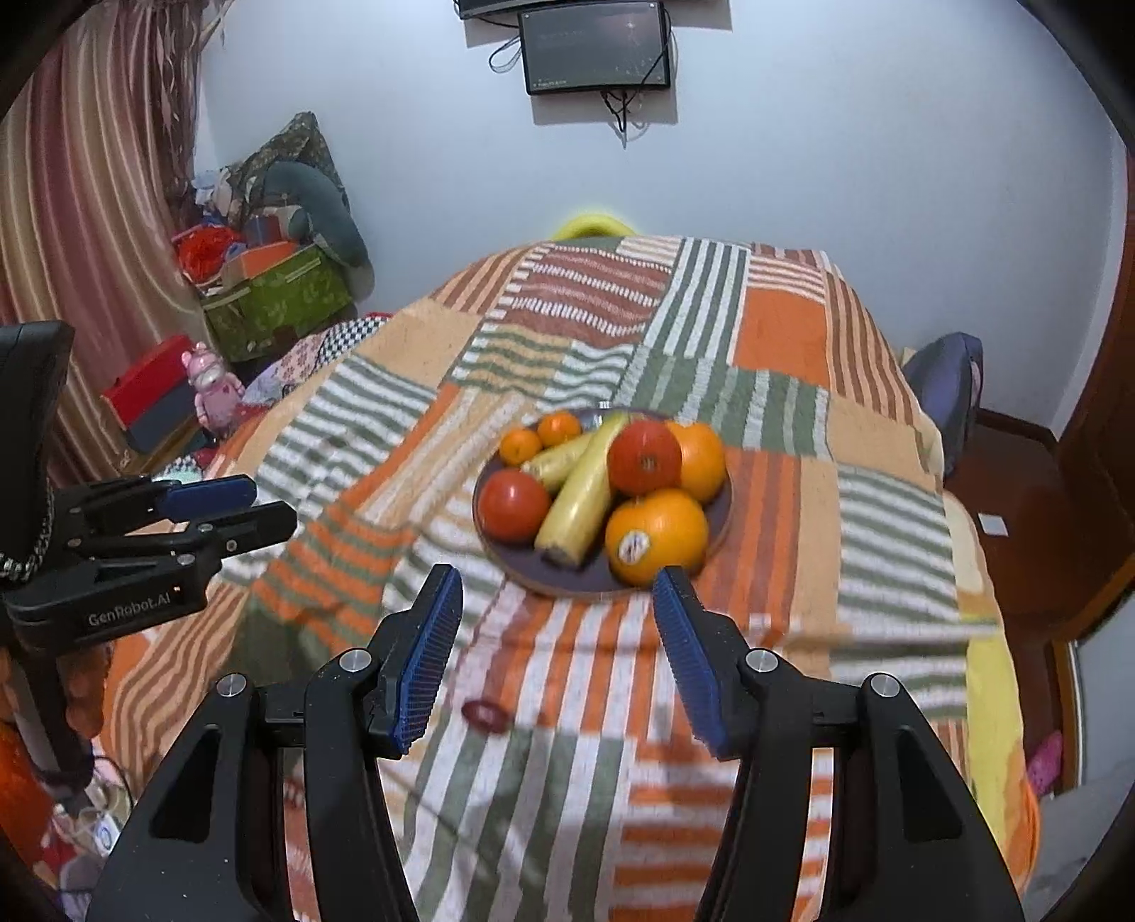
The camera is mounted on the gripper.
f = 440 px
1. Is the green box at column 257, row 318 supposed to come closer to the camera or go farther from the camera to get to the dark round plate at column 593, row 584?
Closer.
2. Which vertical direction in the frame gets the green box at column 257, row 318 over to the dark round plate at column 593, row 584?
Down.
3. From the camera's view, to reach the tomato at column 514, row 503, which way must the green box at column 257, row 318 travel horizontally?
Right.
4. Tell me whether the green box at column 257, row 318 has to head closer to the camera or farther from the camera to reach the tomato at column 514, row 503.
Closer.
5. width of the tomato at column 514, row 503 more than 10 cm? Yes or no?
No.
6. To put the dark round plate at column 593, row 584 where the green box at column 257, row 318 is, should it go right or left in the photo?
Left.
7. Image-space vertical direction needed to move the green box at column 257, row 318 onto the tomato at column 514, row 503: up or down?
Down.
